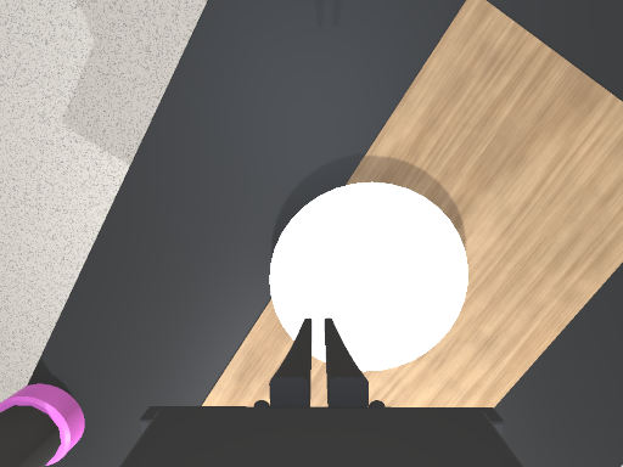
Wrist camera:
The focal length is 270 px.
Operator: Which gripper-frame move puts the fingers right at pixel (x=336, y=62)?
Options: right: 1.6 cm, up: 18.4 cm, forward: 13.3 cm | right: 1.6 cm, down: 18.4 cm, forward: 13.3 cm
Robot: right: 1.6 cm, up: 18.4 cm, forward: 13.3 cm
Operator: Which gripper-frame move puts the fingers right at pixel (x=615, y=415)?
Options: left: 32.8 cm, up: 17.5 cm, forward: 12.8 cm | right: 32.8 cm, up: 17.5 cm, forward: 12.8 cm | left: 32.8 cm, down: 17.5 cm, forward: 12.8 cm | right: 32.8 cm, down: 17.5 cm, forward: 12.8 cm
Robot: right: 32.8 cm, down: 17.5 cm, forward: 12.8 cm
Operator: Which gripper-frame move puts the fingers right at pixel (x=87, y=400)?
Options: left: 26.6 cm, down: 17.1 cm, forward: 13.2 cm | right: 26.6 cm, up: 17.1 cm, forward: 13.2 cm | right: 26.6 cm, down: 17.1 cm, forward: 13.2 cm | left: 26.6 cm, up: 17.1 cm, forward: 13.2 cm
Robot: left: 26.6 cm, down: 17.1 cm, forward: 13.2 cm
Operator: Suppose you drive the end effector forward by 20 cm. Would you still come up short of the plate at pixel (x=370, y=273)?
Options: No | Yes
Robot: No
